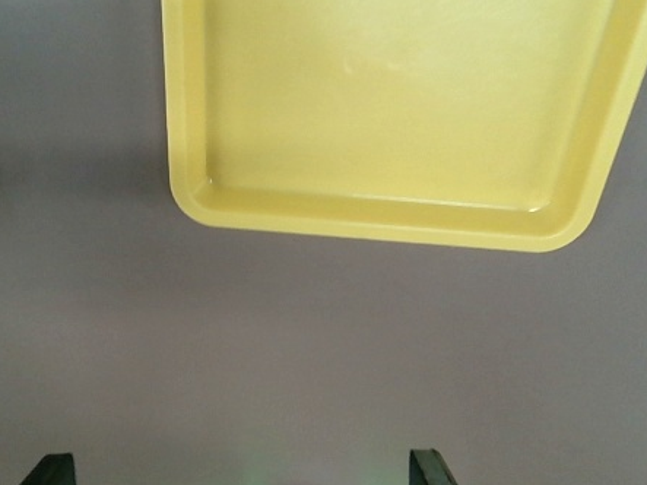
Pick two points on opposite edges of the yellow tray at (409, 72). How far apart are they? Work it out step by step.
Physical size ~ 33.1 cm
Opposite edges: (167, 77), (641, 77)
Size in pixels = 641 - 167 = 474 px
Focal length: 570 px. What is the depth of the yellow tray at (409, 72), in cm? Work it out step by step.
Distance from the camera = focal length * physical size / size in pixels = 570 * 33.1 / 474 = 39.8 cm
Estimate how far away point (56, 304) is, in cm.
55.4
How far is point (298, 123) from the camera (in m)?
0.446
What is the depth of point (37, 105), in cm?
45.6
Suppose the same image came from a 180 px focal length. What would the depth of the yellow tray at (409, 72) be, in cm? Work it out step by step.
Distance from the camera = focal length * physical size / size in pixels = 180 * 33.1 / 474 = 12.6 cm
